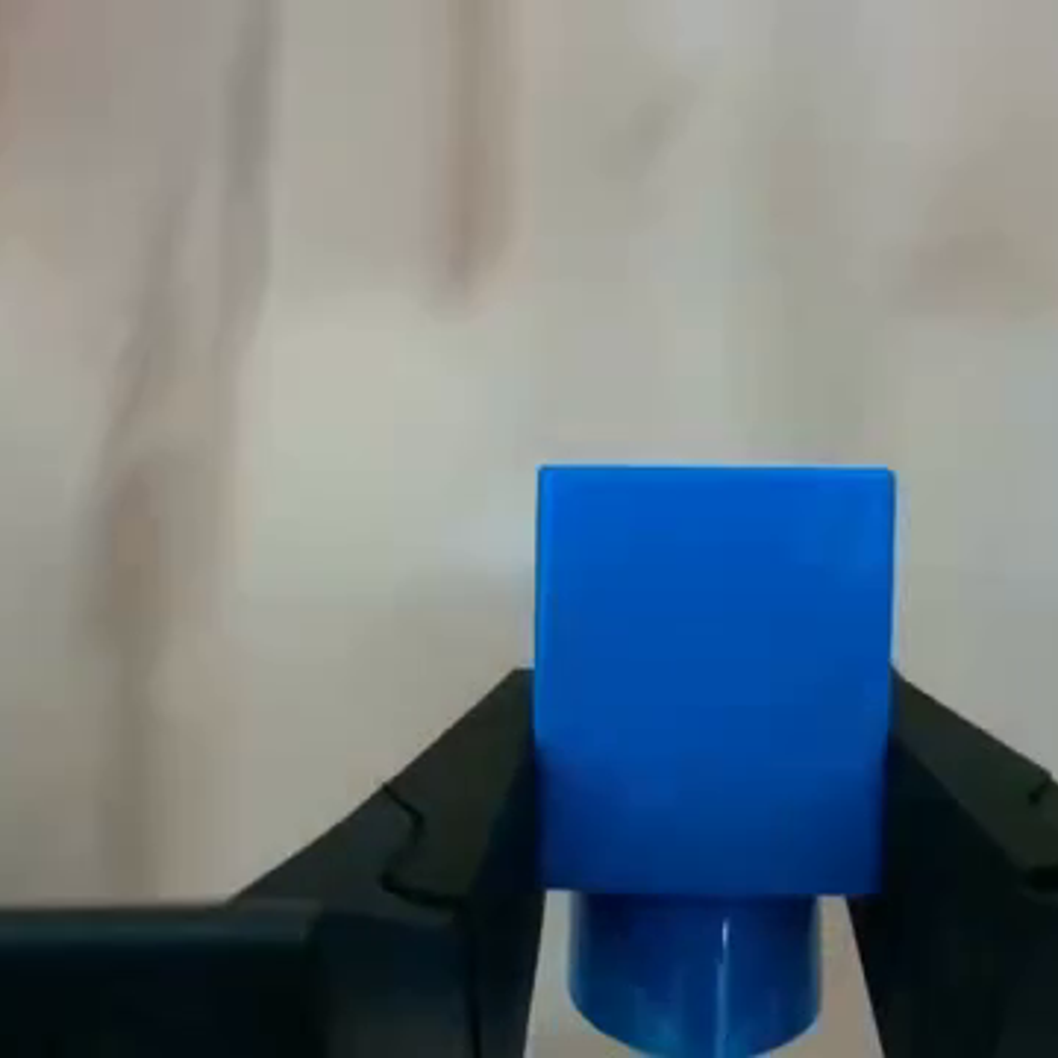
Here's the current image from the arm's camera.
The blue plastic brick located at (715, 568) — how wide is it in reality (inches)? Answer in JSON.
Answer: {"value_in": 1.2}
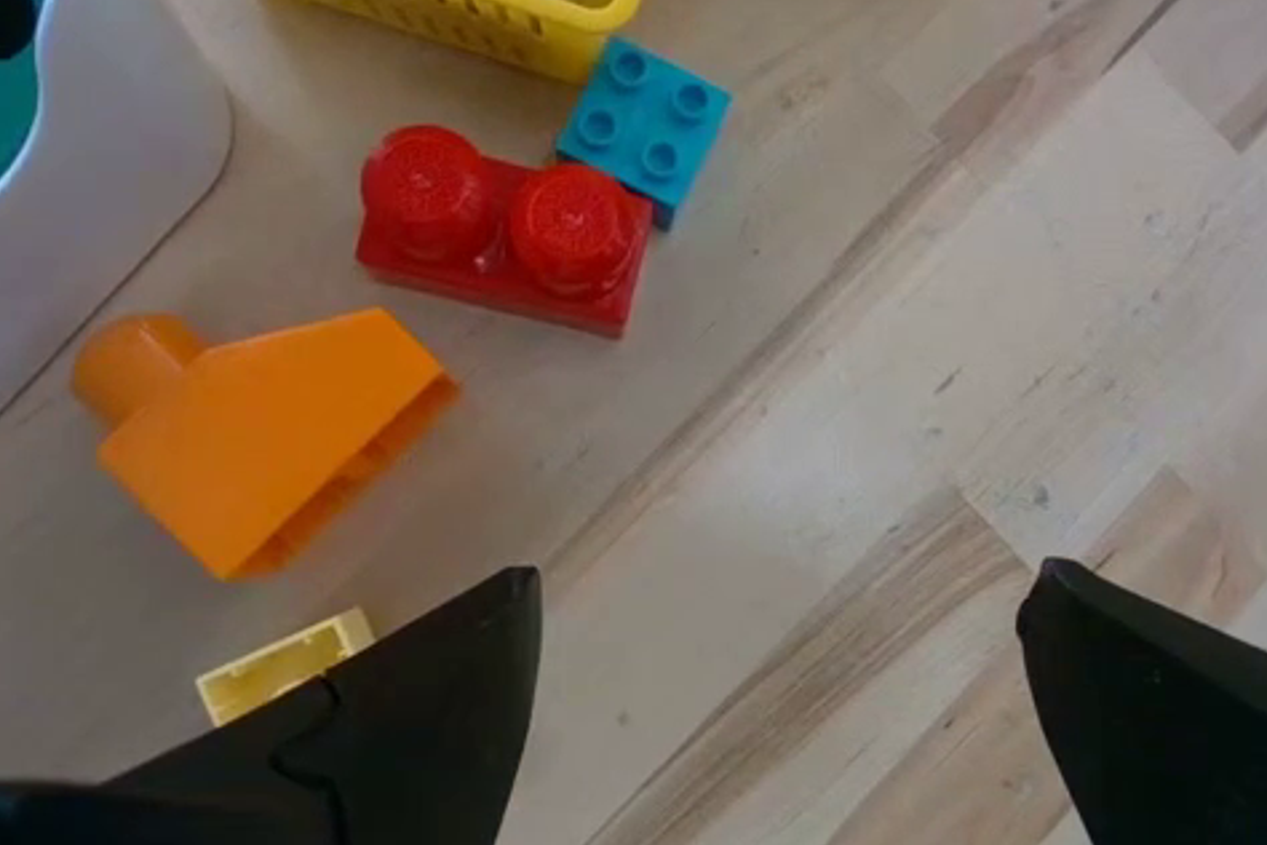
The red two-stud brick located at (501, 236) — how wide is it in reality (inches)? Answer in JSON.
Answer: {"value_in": 1.2}
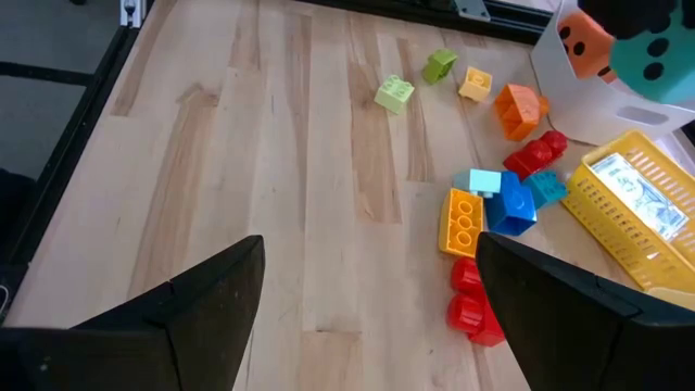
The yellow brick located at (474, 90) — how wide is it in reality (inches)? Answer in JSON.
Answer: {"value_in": 1.3}
